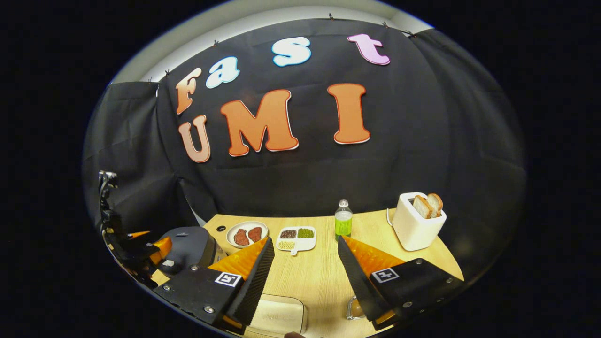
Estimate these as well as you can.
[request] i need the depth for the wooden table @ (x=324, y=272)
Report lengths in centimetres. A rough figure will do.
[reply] Depth: 38 cm.
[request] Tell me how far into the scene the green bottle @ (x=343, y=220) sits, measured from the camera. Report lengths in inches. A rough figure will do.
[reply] Close to 18 in.
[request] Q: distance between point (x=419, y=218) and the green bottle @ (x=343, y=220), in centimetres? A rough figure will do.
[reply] approx 26 cm
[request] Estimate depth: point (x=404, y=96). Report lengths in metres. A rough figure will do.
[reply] It's 0.50 m away.
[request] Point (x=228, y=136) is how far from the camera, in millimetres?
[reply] Depth: 669 mm.
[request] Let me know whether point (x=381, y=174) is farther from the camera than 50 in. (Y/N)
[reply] N.
